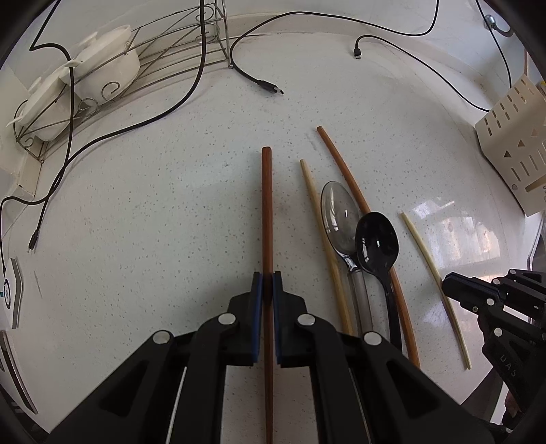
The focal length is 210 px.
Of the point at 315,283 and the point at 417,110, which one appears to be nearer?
the point at 315,283

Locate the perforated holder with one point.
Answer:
(512, 143)

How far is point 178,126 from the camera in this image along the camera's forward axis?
0.16 m

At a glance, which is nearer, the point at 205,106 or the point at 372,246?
the point at 372,246

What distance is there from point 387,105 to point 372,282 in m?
0.19

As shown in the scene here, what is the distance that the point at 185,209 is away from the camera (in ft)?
0.46

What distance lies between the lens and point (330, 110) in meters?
0.17

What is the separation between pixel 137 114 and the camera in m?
0.17

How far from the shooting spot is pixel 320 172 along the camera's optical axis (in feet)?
0.50

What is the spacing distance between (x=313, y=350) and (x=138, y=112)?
0.822 ft

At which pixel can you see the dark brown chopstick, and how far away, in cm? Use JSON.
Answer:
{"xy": [267, 211], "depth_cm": 13.9}

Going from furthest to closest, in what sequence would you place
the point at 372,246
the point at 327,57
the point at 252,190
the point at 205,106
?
1. the point at 327,57
2. the point at 205,106
3. the point at 252,190
4. the point at 372,246

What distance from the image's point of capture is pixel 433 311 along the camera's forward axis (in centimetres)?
12.5

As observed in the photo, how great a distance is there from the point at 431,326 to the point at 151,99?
1.152 ft

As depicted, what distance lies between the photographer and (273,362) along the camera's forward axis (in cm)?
11.8

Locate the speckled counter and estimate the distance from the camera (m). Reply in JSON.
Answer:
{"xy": [153, 222], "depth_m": 0.138}

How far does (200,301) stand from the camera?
126mm

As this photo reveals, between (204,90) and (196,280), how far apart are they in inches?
7.18

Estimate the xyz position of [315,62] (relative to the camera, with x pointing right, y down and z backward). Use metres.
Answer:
(0.056, -0.203, -0.192)

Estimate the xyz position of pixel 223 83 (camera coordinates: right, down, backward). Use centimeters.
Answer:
(-4.8, -15.1, -17.6)
